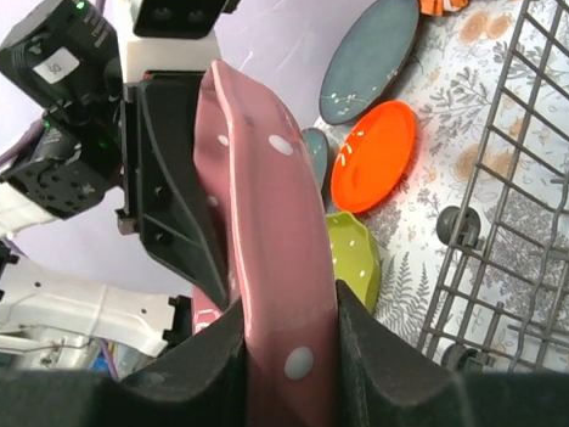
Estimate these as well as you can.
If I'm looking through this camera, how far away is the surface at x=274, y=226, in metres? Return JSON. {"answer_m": 0.114}
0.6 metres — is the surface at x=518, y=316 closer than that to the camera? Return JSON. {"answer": true}
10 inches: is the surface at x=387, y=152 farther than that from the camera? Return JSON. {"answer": true}
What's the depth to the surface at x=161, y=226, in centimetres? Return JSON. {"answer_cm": 26.7}
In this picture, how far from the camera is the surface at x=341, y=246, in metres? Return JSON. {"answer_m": 0.586}
